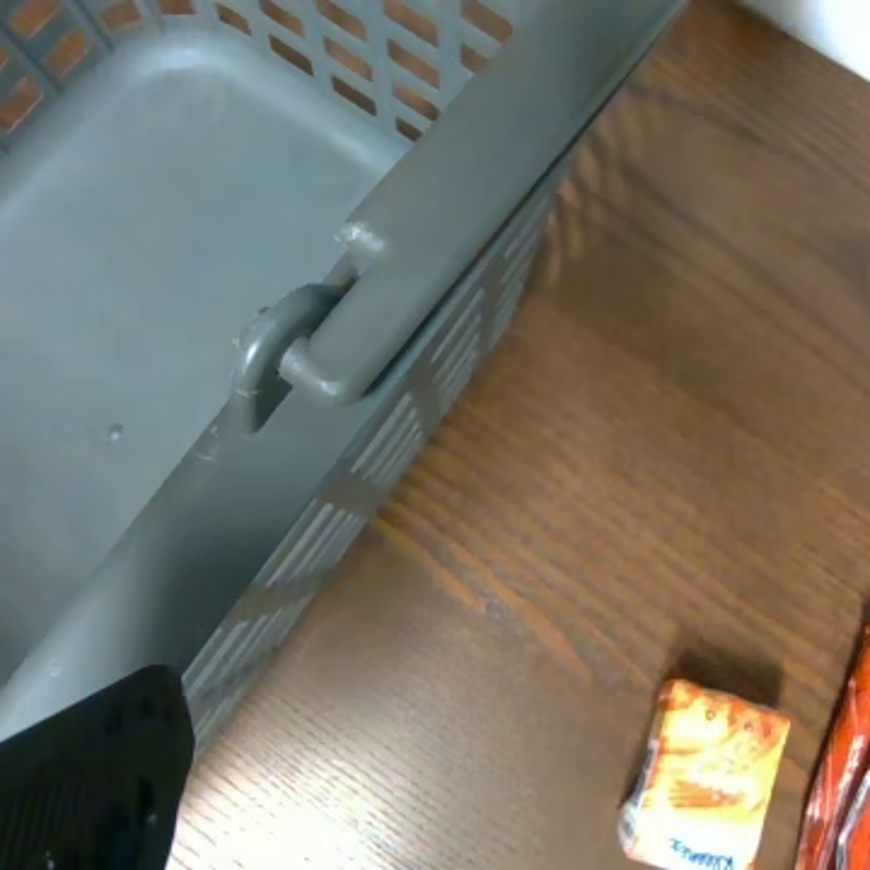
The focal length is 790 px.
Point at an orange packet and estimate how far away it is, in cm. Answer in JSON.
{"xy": [697, 808], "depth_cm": 32.1}
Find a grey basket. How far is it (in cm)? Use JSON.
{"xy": [148, 293], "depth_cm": 33.4}
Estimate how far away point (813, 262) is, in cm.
40.7
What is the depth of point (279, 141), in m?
0.355
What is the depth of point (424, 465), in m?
0.374
